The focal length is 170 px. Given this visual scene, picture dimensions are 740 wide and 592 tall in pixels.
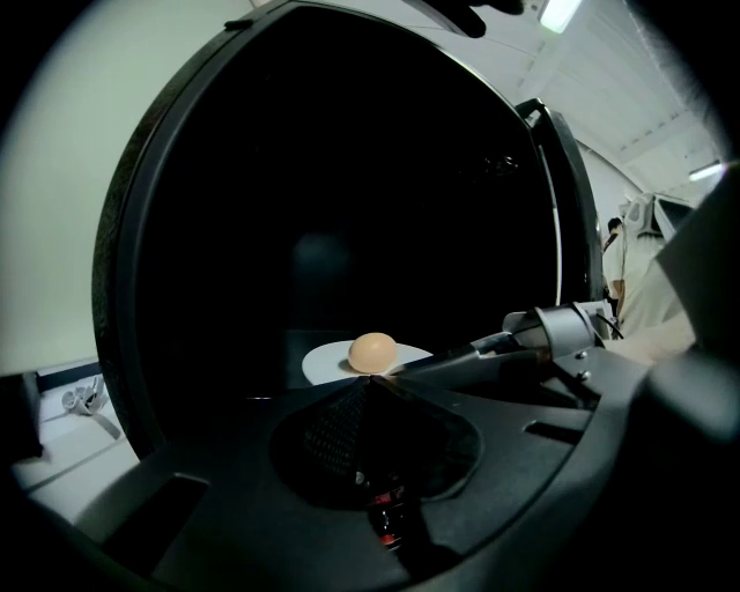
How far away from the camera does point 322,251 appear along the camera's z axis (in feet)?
1.12

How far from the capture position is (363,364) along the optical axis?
6.86 inches

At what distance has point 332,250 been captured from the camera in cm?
35.0

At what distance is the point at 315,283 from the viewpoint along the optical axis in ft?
1.13
